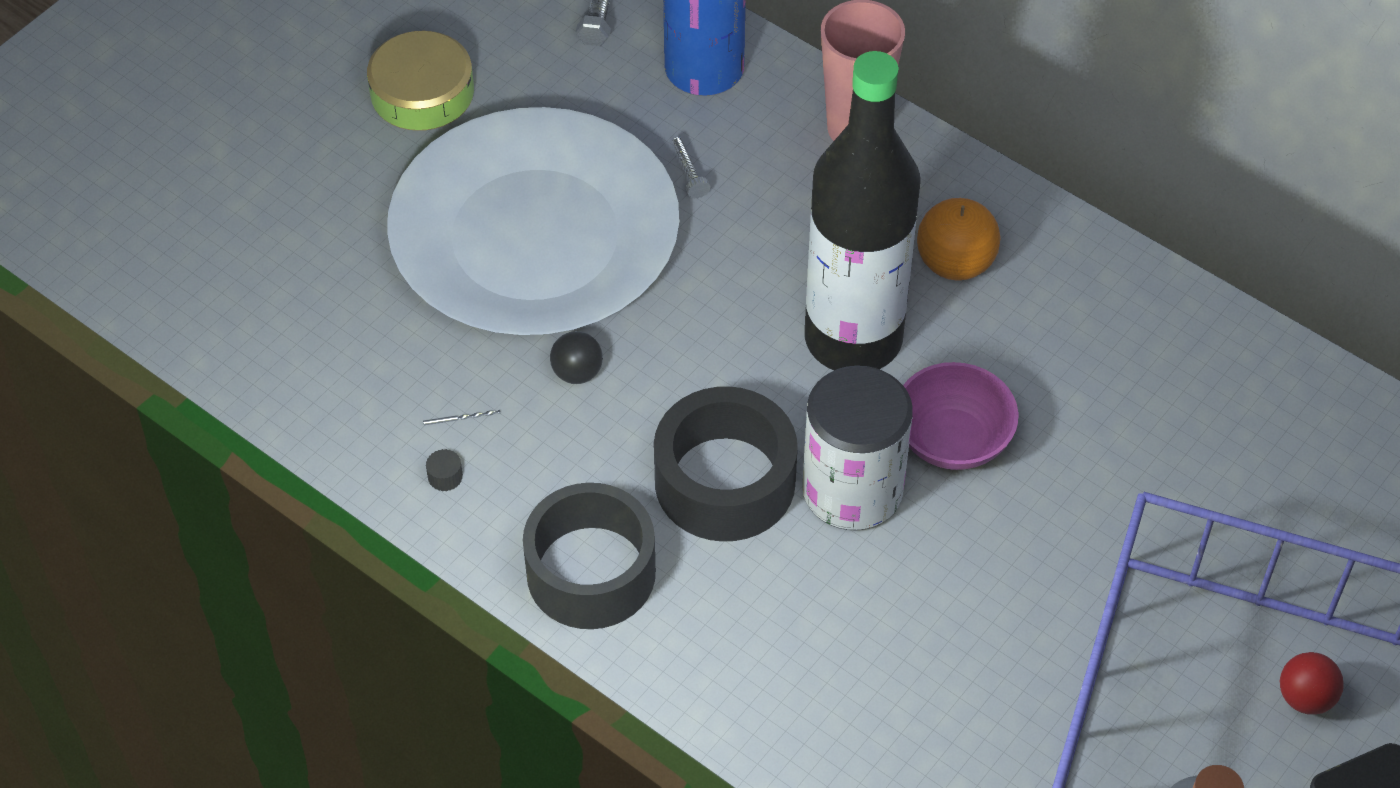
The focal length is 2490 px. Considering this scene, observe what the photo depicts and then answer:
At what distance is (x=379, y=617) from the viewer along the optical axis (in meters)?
1.198

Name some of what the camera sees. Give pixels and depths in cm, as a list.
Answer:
- ball (1311, 683): 169.5 cm

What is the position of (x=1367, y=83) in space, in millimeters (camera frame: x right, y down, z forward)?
(545, -253, 2034)

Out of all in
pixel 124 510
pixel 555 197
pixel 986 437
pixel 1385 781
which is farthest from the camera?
pixel 555 197

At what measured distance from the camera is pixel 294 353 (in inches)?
74.94

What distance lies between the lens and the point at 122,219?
1979mm

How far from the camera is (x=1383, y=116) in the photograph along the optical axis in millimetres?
2048

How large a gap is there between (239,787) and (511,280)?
1.643 feet

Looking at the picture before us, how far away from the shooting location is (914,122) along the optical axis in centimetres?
203.5

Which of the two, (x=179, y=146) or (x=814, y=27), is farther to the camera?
(x=814, y=27)

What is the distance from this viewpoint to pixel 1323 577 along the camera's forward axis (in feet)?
5.868

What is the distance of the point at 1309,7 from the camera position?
2019 millimetres

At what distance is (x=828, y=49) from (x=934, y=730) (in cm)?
54.5

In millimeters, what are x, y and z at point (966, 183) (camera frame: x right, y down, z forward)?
(214, -169, 1999)

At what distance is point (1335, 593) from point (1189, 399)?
0.691 ft

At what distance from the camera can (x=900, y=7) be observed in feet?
7.747

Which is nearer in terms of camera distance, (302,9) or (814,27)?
(302,9)

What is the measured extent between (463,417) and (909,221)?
0.368m
